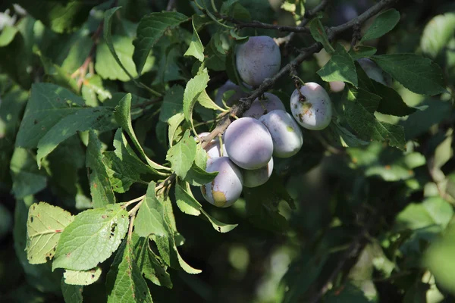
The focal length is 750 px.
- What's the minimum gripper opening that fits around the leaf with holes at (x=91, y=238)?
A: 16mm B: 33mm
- B
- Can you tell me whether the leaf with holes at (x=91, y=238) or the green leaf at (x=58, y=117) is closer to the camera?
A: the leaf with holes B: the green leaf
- A
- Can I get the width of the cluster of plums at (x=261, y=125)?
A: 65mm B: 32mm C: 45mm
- A
